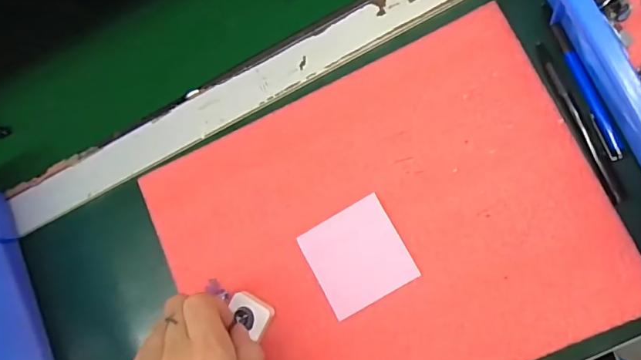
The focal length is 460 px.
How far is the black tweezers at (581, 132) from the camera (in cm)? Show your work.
Edges: (537, 45), (623, 198)
Real size across the view ≈ 13.8 cm
Apparent size = √((623 - 537)² + (198 - 45)²) = 176 px
Depth = focal length · real size / apparent size = 460 · 13.8 / 176 = 36.1 cm
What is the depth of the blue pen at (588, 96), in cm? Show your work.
Edges: (557, 23), (620, 159)
Real size across the view ≈ 11.8 cm
Apparent size = √((620 - 557)² + (159 - 23)²) = 150 px
Depth = focal length · real size / apparent size = 460 · 11.8 / 150 = 36.2 cm
